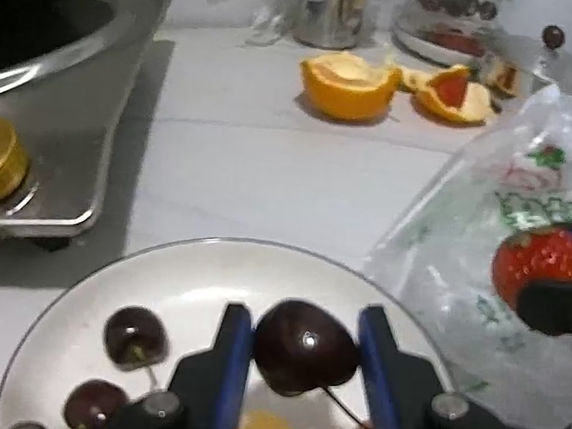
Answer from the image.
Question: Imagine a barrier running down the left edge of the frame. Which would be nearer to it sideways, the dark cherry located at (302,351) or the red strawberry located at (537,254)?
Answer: the dark cherry

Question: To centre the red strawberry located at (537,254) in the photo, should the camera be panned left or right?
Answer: right

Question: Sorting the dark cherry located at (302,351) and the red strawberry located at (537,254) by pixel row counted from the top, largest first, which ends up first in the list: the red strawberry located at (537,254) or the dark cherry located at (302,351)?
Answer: the dark cherry

